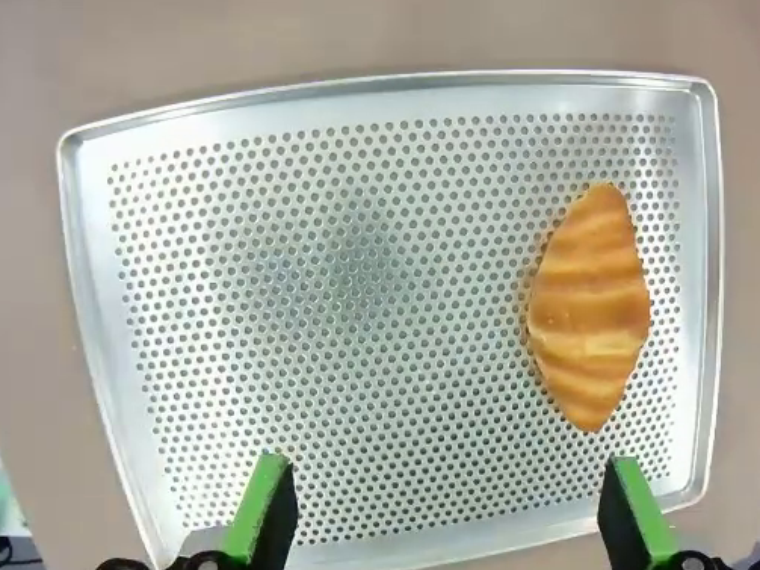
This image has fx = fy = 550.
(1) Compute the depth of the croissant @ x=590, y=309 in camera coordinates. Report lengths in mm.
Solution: 286 mm
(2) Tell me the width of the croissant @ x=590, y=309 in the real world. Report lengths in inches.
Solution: 2.8 in
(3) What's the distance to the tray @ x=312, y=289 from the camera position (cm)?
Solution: 30.2 cm
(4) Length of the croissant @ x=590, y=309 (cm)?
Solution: 14.4 cm
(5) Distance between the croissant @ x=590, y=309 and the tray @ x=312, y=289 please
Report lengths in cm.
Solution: 15.4 cm
